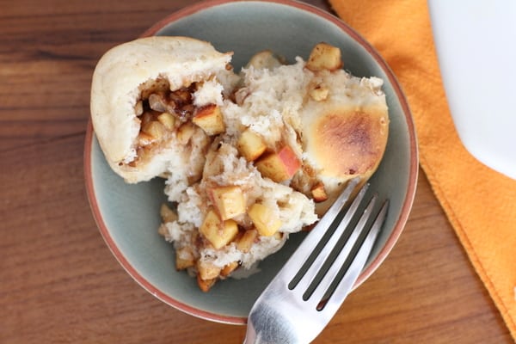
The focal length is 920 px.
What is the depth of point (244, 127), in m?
0.386
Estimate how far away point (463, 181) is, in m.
0.432
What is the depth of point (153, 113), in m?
0.388
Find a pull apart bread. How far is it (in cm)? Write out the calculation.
Location: (236, 143)
Edge pixels: (94, 125), (377, 161)
Span in pixels = sqrt((377 - 94)^2 + (161 - 125)^2) = 285 px
True span: about 12.1 cm
Distance = focal length * true span / span in pixels = 920 * 12.1 / 285 = 39.1 cm
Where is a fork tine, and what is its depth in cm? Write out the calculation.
Location: (355, 266)
Edge pixels: (327, 317), (388, 200)
Span in pixels = sqrt((388 - 327)^2 + (317 - 200)^2) = 132 px
True span: about 5.6 cm
Distance = focal length * true span / span in pixels = 920 * 5.6 / 132 = 39.0 cm
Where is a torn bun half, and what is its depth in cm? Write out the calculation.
Location: (147, 98)
Edge pixels: (109, 163), (187, 38)
Span in pixels = sqrt((187 - 109)^2 + (163 - 38)^2) = 147 px
True span: about 6.1 cm
Distance = focal length * true span / span in pixels = 920 * 6.1 / 147 = 38.2 cm
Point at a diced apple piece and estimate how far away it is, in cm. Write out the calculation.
Location: (279, 164)
Edge pixels: (258, 169), (298, 160)
Span in pixels = sqrt((298 - 258)^2 + (169 - 160)^2) = 41 px
True span: about 1.7 cm
Distance = focal length * true span / span in pixels = 920 * 1.7 / 41 = 38.1 cm
